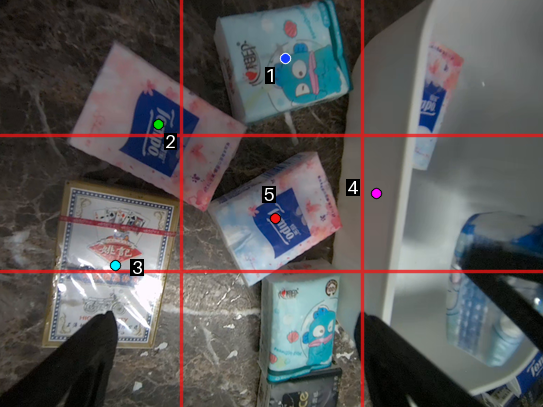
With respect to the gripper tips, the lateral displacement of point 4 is 7.7 cm to the right.
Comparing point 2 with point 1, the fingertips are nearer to point 2.
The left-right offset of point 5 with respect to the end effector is 2.1 cm to the right.
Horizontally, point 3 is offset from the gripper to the left.
